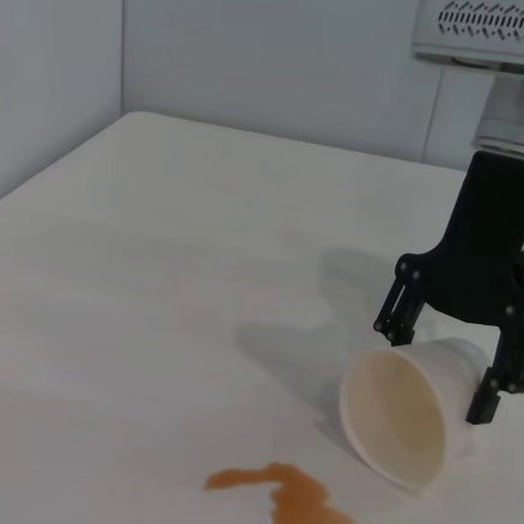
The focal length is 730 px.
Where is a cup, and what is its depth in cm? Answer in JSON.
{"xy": [401, 409], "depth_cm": 42.6}
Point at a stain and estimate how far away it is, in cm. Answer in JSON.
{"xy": [276, 494], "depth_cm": 39.8}
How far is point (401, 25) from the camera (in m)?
0.840
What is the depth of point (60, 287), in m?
0.560
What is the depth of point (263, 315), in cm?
55.7
